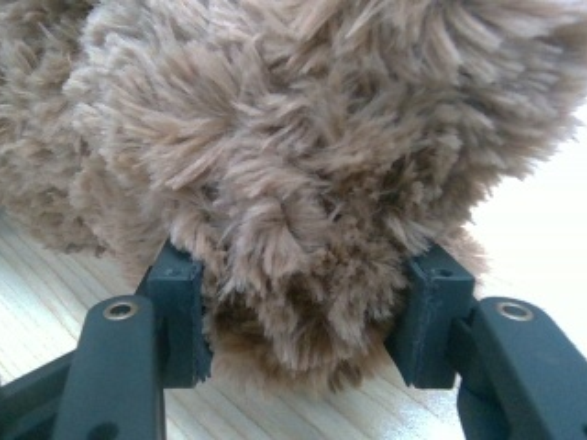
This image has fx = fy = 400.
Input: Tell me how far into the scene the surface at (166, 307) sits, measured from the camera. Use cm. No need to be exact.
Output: 7cm.
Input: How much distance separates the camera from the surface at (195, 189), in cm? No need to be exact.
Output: 8cm.
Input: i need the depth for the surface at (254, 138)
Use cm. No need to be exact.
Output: 8cm.
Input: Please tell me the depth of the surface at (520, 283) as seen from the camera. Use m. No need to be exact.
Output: 0.15m.
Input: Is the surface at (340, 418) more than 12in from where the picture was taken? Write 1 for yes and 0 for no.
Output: 0
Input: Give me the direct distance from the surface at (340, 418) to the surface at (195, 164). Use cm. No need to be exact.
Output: 9cm.
